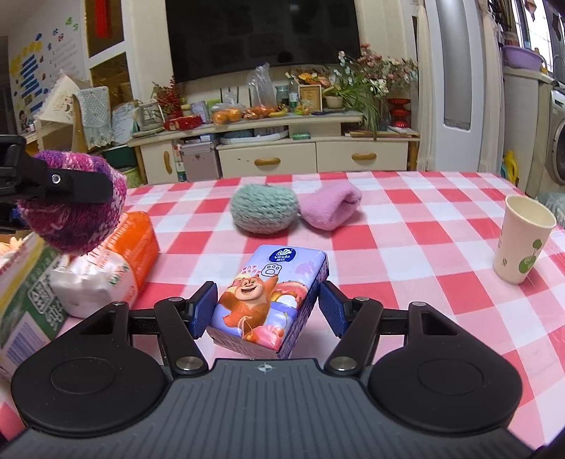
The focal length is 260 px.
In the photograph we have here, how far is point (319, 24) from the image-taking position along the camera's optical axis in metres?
1.147

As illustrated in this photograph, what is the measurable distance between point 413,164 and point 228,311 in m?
1.447

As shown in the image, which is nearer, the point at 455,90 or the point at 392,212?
the point at 392,212

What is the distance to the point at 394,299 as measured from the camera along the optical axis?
202mm

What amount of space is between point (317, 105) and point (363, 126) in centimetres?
26.4

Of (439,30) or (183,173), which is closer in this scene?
(439,30)

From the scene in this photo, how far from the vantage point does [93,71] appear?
1.394 m

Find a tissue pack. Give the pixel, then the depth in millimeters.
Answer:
[270, 298], 114 millimeters

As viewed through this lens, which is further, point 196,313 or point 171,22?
point 171,22

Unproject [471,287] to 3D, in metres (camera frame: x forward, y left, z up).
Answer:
(0.193, -0.191, -0.060)

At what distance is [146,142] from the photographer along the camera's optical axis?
1.358m

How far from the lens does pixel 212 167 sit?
1.381 meters

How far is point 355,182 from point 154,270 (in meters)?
0.342

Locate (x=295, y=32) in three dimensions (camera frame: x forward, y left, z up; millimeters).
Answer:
(1190, -131, 1087)

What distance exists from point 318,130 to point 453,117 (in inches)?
29.11

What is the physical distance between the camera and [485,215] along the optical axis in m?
0.296

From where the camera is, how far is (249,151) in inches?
52.28

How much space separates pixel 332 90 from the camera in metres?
1.311
